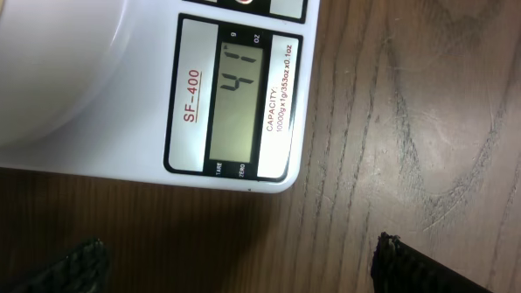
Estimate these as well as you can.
Counting only the direction the gripper points, the display seen at 239,66 is ahead of the jaw tips by 6 cm.
In this image, the scale seen at 137,88 sits on the gripper's left.
In the wrist camera view, aligning the jaws with the display seen at 239,66 takes a move of 0 cm to the left and 5 cm up.
The forward distance from the fingertips along the approach axis to the scale seen at 137,88 is 5 cm.
The up/down offset of the scale seen at 137,88 from the tool axis, in the gripper frame, is 4 cm up.
